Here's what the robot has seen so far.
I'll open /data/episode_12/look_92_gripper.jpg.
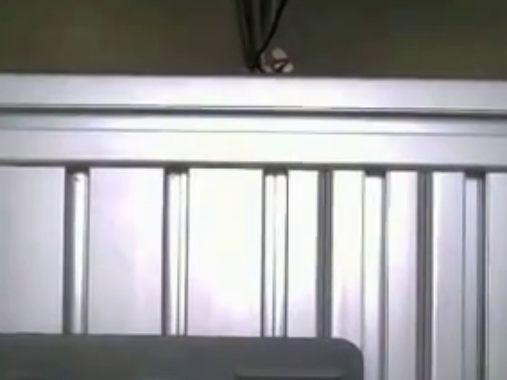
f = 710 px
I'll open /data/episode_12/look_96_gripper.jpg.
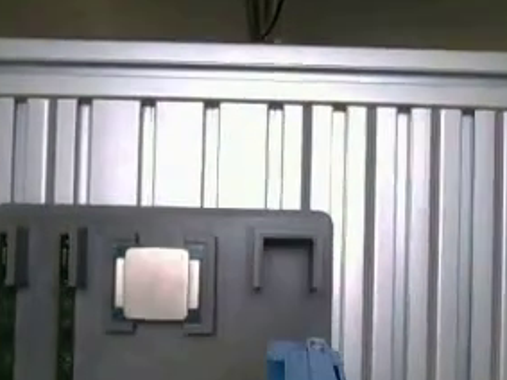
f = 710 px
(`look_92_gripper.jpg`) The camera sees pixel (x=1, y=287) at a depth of 278 mm.
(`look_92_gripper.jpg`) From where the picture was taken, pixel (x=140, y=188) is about 283 mm away.
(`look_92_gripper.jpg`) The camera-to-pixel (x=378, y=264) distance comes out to 278 mm.
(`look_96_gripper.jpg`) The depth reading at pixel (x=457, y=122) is 443 mm.
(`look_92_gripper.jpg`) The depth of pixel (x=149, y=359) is 264 mm.
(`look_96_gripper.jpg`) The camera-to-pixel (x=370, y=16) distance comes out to 1290 mm.
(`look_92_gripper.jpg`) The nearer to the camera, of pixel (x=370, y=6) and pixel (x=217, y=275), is pixel (x=217, y=275).
